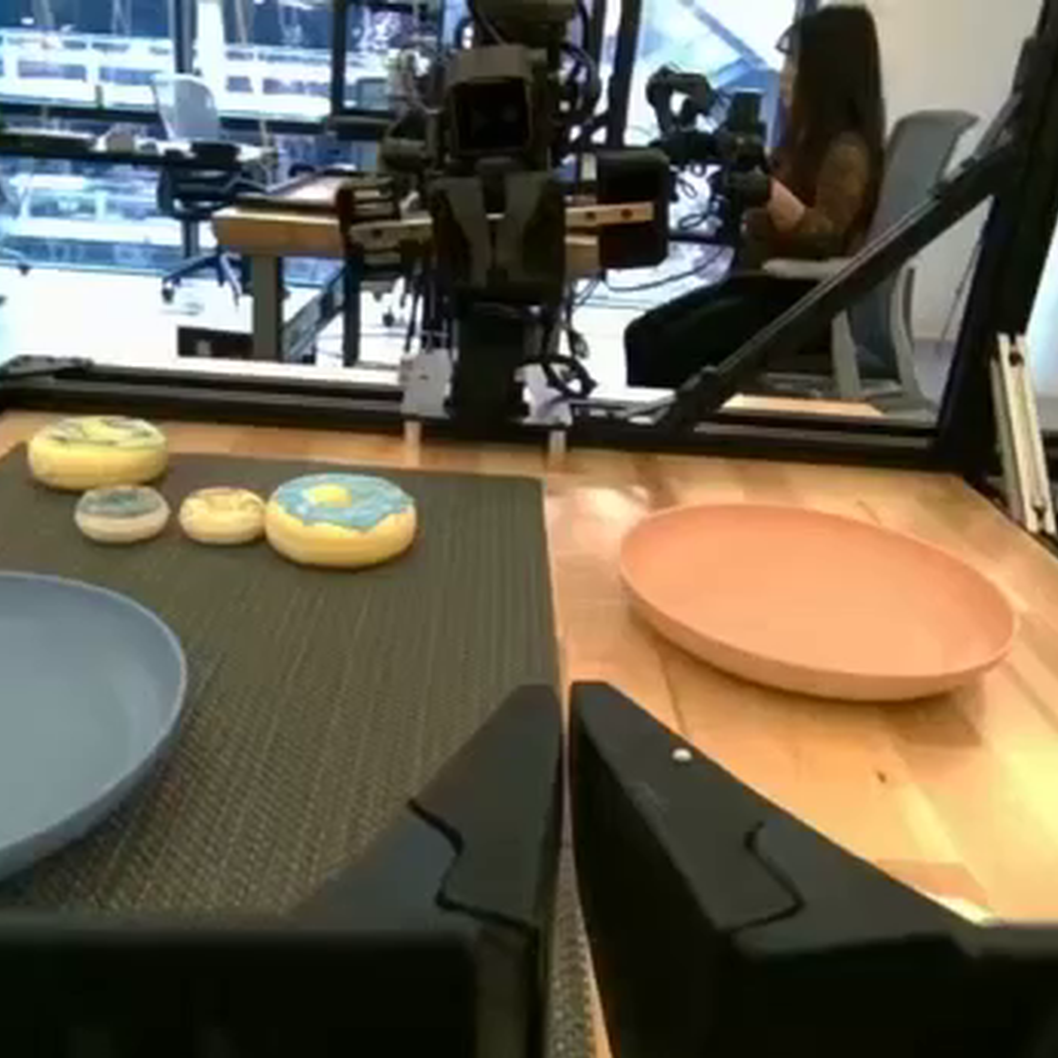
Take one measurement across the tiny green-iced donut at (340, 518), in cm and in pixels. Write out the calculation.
True size ~ 7.7 cm
Edge pixels: (267, 521), (417, 521)
Size in pixels = 417 - 267 = 150 px
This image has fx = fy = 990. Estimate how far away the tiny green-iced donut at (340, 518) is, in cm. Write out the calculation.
Distance from the camera = focal length * true size / size in pixels = 990 * 7.7 / 150 = 50.8 cm
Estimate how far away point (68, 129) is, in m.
3.762
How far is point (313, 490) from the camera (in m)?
0.542
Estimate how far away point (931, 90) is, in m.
3.409
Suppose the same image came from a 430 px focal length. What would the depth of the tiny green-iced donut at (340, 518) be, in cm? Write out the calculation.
Distance from the camera = focal length * true size / size in pixels = 430 * 7.7 / 150 = 22.1 cm
